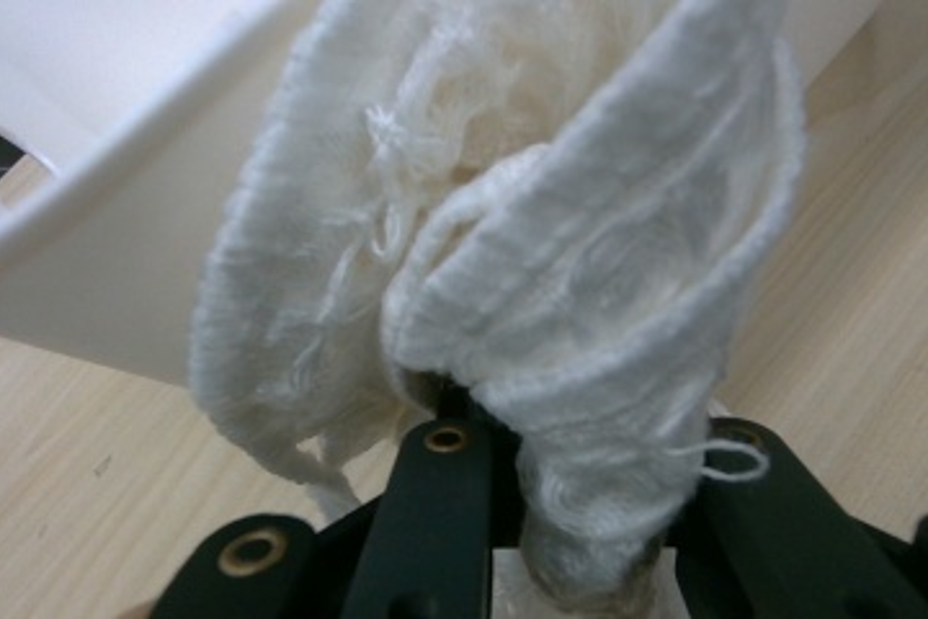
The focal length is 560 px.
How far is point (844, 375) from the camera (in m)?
0.165
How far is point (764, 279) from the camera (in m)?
0.182
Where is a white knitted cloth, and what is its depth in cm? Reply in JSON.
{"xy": [506, 220], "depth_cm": 5.8}
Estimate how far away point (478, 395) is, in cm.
7.1
